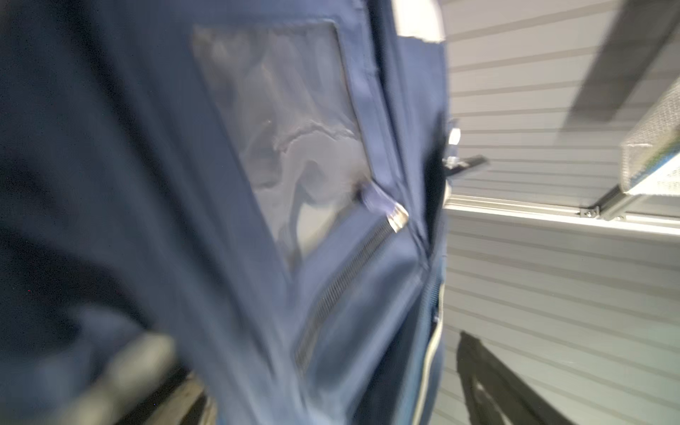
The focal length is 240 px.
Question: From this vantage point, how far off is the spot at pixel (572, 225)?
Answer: 703 millimetres

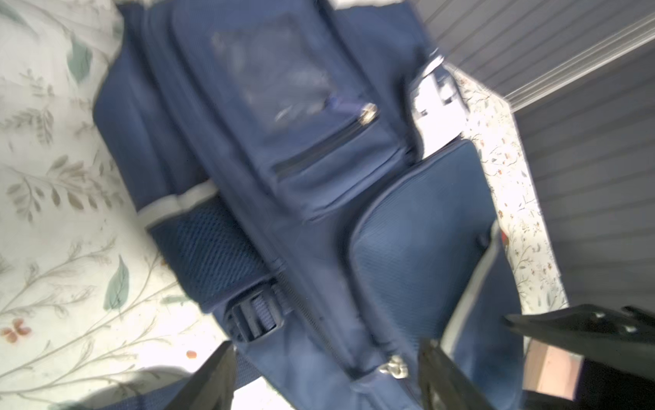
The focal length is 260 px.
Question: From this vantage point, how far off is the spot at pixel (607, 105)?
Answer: 616 millimetres

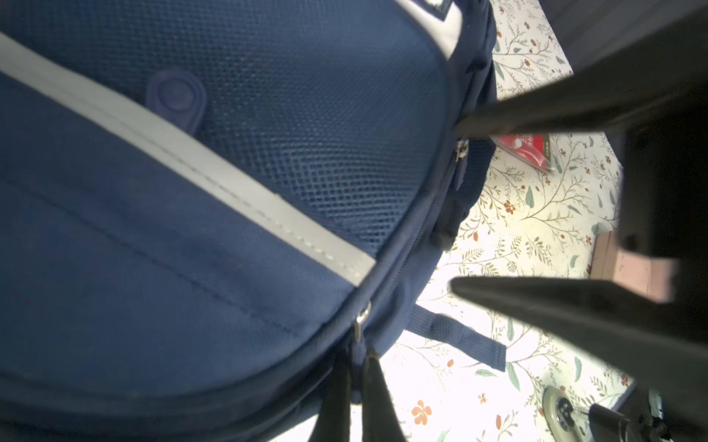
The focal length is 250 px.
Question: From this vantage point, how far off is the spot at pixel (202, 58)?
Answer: 72 millimetres

